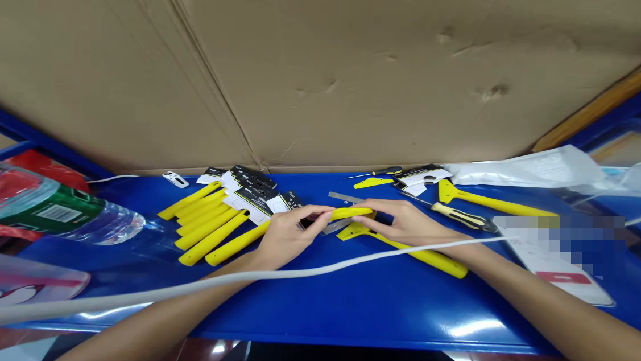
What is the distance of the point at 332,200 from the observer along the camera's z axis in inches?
15.96

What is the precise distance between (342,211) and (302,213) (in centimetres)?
7.1

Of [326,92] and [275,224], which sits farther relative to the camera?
[326,92]

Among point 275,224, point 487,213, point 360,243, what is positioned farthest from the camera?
point 487,213

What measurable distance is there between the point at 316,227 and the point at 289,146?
23.6cm

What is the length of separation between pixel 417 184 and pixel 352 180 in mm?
146

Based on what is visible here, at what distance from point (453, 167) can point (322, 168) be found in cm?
32.2

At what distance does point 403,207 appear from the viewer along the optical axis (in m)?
0.272

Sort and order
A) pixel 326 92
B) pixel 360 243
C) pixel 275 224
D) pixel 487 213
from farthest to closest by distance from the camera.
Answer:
1. pixel 487 213
2. pixel 360 243
3. pixel 326 92
4. pixel 275 224

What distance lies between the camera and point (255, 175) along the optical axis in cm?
45.5

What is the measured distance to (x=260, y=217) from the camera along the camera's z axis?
0.359 metres

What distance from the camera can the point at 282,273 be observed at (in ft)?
0.319

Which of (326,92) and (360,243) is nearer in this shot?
(326,92)

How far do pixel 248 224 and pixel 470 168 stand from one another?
0.528 metres

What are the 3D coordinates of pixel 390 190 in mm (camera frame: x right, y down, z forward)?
(163, 31, 431)

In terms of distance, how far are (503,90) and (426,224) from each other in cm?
30.5

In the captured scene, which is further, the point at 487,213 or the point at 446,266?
the point at 487,213

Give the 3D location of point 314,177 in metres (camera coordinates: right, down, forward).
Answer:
(-0.017, -0.008, 0.477)

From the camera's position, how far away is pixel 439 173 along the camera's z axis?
0.437 metres

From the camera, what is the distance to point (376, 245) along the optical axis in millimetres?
325

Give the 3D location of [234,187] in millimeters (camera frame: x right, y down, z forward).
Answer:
(-191, 20, 385)

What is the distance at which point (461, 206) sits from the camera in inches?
14.97

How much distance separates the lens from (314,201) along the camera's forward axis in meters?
0.405
